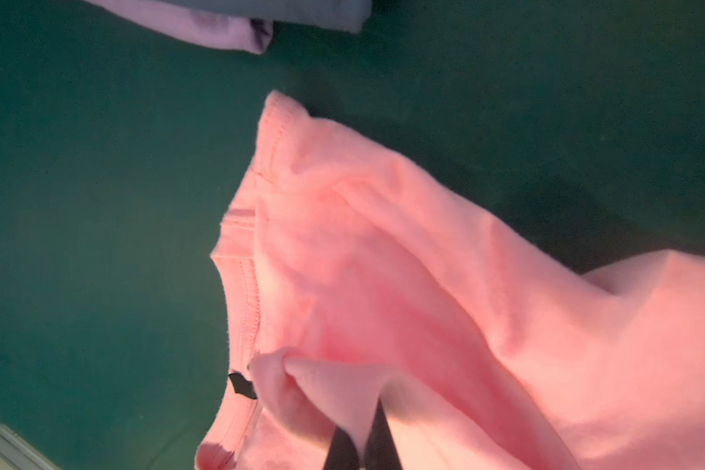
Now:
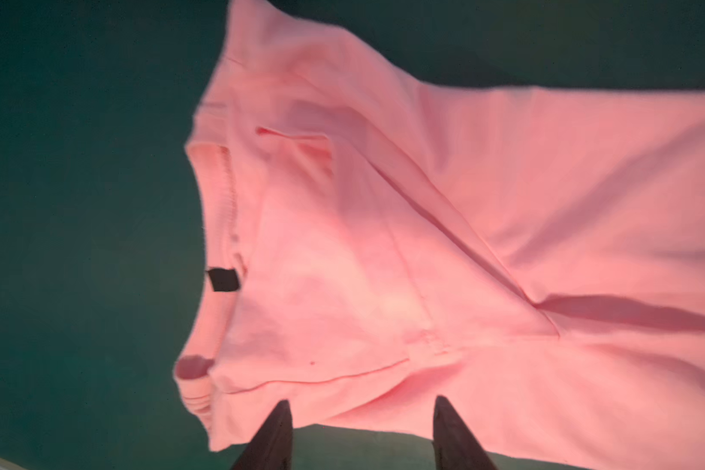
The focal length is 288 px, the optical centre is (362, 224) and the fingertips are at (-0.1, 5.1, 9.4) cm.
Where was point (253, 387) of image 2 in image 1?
out of view
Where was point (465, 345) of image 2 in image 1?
out of view
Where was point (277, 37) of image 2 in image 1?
[312, 159]
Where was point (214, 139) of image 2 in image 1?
[239, 253]
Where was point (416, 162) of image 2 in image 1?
[477, 324]
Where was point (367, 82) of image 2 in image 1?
[423, 223]
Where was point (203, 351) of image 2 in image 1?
[223, 442]
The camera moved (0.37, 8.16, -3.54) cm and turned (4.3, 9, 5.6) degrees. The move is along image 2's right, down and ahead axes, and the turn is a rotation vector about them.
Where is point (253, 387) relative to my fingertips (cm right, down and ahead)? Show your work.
Match in image 1: out of view, so can't triangulate
Depth ≈ 17.7 cm
Right of the camera ≈ -6.7 cm
Down from the camera ≈ 9.4 cm
Offset = (right, down, depth) - fingertips = (-6.7, 9.4, 17.7) - (-0.1, 5.1, 9.4) = (-6.6, 4.3, 8.3) cm
If I closed now, would that point be between the fingertips? no
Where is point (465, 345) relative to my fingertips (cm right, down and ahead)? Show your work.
Match in image 1: out of view, so can't triangulate
Depth ≈ 17.7 cm
Right of the camera ≈ 6.3 cm
Down from the camera ≈ 7.0 cm
Offset = (right, down, depth) - fingertips = (6.3, 7.0, 17.7) - (-0.1, 5.1, 9.4) = (6.4, 1.9, 8.3) cm
If I closed now, would that point be between the fingertips? no
